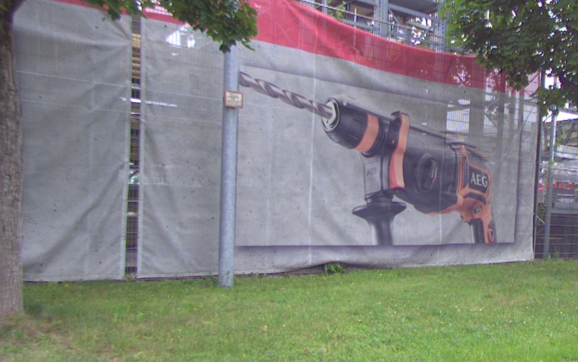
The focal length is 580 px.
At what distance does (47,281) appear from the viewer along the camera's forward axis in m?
7.63

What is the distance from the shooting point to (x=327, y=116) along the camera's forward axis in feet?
30.8

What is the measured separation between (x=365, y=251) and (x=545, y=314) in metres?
3.74

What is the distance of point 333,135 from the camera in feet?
31.0

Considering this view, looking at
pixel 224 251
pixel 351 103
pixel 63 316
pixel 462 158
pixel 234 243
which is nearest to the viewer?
pixel 63 316

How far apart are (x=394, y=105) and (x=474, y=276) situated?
313 cm

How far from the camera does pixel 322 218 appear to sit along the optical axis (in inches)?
369

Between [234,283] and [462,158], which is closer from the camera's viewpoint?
[234,283]

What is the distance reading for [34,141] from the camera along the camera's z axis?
765 cm

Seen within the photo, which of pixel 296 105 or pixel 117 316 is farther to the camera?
pixel 296 105

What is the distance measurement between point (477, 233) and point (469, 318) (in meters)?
4.91

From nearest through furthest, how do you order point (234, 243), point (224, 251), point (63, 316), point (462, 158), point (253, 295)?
point (63, 316), point (253, 295), point (224, 251), point (234, 243), point (462, 158)

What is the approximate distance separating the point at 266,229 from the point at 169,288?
1.83m

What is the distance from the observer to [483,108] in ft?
35.5

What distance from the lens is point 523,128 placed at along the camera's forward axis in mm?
11385

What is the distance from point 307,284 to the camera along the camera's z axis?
8.16 meters

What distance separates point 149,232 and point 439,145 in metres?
5.22

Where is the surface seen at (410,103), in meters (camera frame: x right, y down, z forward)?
(2.12, -1.31, 10.10)

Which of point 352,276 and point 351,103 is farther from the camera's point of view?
point 351,103

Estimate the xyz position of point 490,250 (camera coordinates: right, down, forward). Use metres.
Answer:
(3.96, 1.30, 11.02)

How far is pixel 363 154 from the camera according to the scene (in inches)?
382

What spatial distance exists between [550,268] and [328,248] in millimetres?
4076

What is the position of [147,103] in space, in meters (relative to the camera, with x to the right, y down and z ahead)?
(-1.80, -0.97, 8.21)
